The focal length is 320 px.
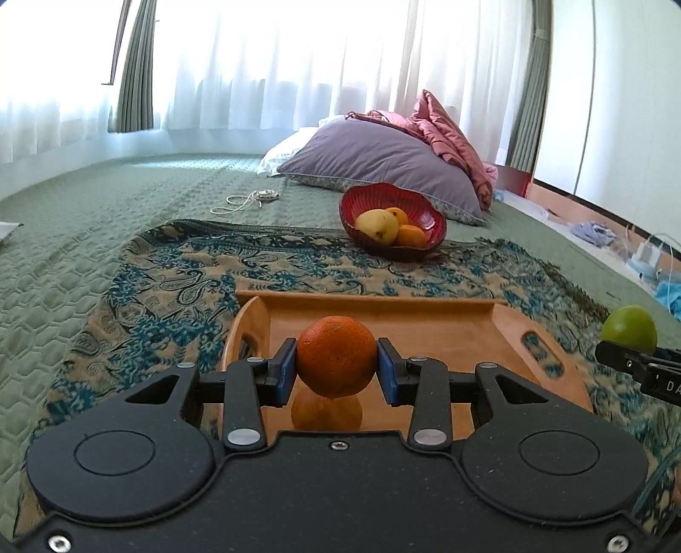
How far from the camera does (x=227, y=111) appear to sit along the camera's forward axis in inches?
56.30

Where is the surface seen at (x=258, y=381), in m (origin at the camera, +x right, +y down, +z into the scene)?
(-0.026, 0.037, 0.095)

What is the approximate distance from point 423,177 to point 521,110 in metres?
1.211

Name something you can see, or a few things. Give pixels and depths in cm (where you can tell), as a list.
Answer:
- wooden tray (447, 328): 38.0 cm
- larger orange fruit (336, 357): 12.6 cm
- blue patterned cloth (170, 272): 41.1 cm
- white cord (243, 200)
- red bowl (394, 226): 57.1 cm
- purple pillow (383, 162): 96.2 cm

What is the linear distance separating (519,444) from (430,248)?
533 mm

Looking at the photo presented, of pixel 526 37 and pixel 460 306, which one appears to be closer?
pixel 460 306

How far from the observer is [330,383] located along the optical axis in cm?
12.6

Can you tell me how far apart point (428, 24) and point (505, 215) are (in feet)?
3.714

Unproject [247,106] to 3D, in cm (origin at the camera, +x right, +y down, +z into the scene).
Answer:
(-47.1, -82.3, 143.6)

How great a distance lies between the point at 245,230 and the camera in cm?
57.6

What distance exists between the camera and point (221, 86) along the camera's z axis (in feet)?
4.474

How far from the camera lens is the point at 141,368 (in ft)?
0.820

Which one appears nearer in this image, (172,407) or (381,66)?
(172,407)

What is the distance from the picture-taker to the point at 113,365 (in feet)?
0.797

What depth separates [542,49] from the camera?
1261 millimetres

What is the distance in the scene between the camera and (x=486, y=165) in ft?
4.690

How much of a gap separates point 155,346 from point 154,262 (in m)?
0.201

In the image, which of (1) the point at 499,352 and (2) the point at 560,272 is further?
(2) the point at 560,272
